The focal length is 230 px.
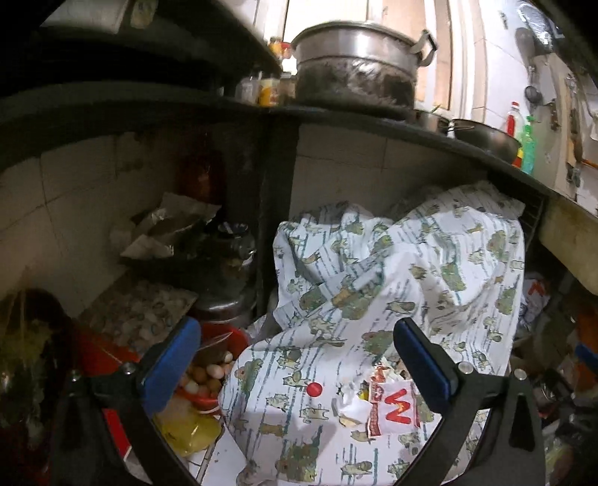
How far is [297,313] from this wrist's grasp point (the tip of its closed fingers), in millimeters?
352

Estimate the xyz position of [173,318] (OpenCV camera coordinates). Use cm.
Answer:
(-29.5, 16.1, 47.7)

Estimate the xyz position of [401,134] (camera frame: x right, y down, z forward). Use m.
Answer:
(0.219, -0.247, 0.401)

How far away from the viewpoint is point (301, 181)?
30.50 inches

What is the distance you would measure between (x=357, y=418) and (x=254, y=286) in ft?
1.452

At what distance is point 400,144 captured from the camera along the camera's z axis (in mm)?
646

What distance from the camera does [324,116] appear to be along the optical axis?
1.152 feet

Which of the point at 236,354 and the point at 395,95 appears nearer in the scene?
the point at 395,95

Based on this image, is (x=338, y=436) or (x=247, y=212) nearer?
(x=338, y=436)

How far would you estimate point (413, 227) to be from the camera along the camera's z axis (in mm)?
490

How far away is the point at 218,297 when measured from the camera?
0.582 metres

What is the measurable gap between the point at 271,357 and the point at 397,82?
555 millimetres

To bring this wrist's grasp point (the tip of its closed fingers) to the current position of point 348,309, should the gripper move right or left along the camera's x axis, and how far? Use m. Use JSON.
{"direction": "right", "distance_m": 0.076}

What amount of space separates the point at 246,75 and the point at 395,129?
0.285 metres

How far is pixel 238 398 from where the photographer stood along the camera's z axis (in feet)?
1.171

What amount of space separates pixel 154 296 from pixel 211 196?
14.77 inches

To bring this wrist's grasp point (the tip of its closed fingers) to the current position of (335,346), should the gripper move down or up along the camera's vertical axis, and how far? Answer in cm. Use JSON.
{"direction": "down", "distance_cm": 13.6}

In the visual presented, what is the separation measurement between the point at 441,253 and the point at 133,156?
86.2 cm

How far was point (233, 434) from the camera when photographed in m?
0.299

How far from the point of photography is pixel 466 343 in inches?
17.55

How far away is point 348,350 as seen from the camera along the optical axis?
16.03 inches

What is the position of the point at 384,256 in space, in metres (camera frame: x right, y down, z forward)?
(0.134, 0.007, 0.334)

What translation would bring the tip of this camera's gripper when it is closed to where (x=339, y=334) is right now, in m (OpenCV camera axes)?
(0.068, 0.099, 0.220)

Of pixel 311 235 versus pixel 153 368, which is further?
pixel 311 235

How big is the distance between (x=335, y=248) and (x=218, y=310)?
35.2cm

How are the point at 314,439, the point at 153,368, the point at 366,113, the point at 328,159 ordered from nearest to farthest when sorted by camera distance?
the point at 153,368 < the point at 314,439 < the point at 366,113 < the point at 328,159

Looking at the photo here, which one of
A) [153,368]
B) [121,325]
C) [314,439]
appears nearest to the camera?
[153,368]
